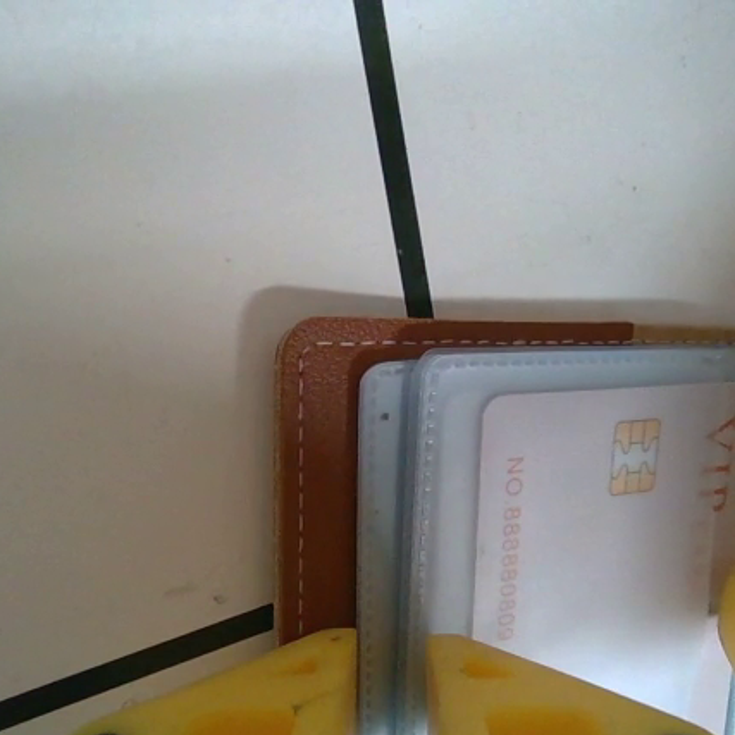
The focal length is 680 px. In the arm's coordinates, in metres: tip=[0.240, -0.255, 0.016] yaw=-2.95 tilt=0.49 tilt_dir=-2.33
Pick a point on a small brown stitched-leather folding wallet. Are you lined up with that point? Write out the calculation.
Small brown stitched-leather folding wallet: at (324, 357)
Where the gripper would land: (390, 665)
Error right in the picture ≈ -0.008 m
Error up in the picture ≈ 0.042 m
Picture right, in the arm's axes = (cos(yaw), sin(yaw)) = (cos(-2.95), sin(-2.95)) = (-0.982, -0.190)
Picture up, in the arm's axes = (-sin(yaw), cos(yaw)) = (0.190, -0.982)
Move = error right × picture right + error up × picture up = -0.008 × (-0.982, -0.190) + 0.042 × (0.190, -0.982) = (0.016, -0.040) m
Goal = tip + move = (0.240, -0.255) + (0.016, -0.040) = (0.256, -0.295) m
Distance to move = √(0.016² + (-0.040)²) = 0.043 m
Lined up (within 0.02 m)? 0.043 ≥ 0.02, so no
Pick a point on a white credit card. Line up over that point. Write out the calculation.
White credit card: at (618, 491)
Where the gripper would land: (390, 665)
Error right in the picture ≈ 0.035 m
Error up in the picture ≈ 0.022 m
Picture right, in the arm's axes = (cos(yaw), sin(yaw)) = (cos(-2.95), sin(-2.95)) = (-0.982, -0.190)
Picture up, in the arm's axes = (-sin(yaw), cos(yaw)) = (0.190, -0.982)
Move = error right × picture right + error up × picture up = 0.035 × (-0.982, -0.190) + 0.022 × (0.190, -0.982) = (-0.030, -0.028) m
Goal = tip + move = (0.240, -0.255) + (-0.030, -0.028) = (0.210, -0.283) m
Distance to move = √((-0.030)² + (-0.028)²) = 0.041 m
Lined up before moving (within 0.02 m)? 0.041 ≥ 0.02, so no
